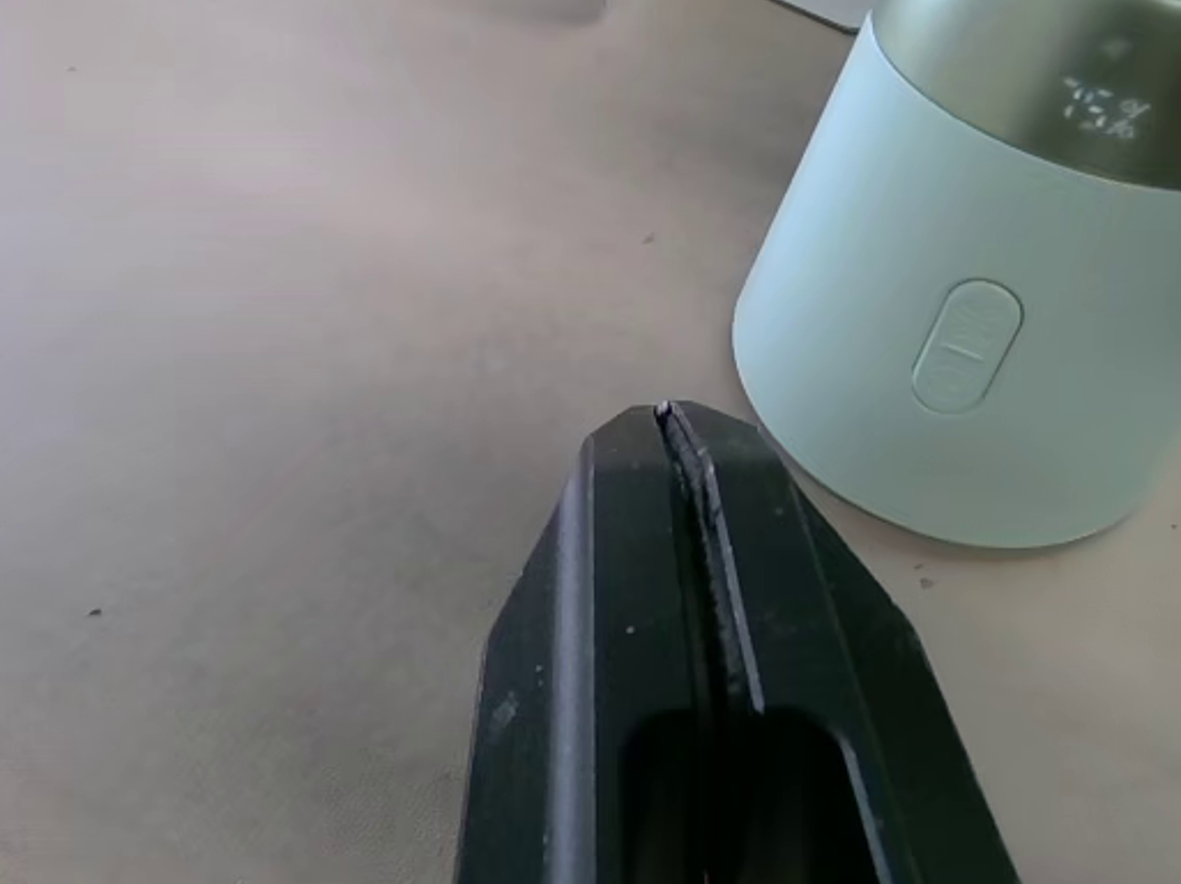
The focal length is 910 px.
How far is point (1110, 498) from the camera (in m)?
0.150
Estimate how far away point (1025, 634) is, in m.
0.135
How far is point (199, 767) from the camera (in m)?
0.110
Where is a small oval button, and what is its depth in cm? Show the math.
Pixel: (968, 344)
Edges: (934, 410), (997, 284)
Apparent size = √((997 - 934)² + (410 - 284)²) = 141 px
Real size ≈ 2.2 cm
Distance from the camera = focal length × real size / apparent size = 910 × 2.2 / 141 = 14.2 cm
